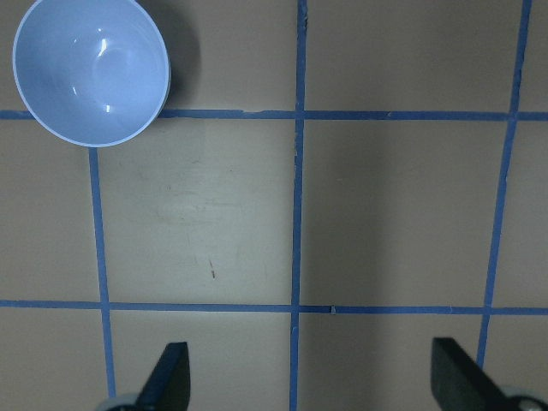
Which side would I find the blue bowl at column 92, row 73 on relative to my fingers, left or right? Left.
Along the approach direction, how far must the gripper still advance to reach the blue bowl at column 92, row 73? 28.8 cm.
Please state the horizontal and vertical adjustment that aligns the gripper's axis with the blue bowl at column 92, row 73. 21.3 cm left, 17.1 cm up.
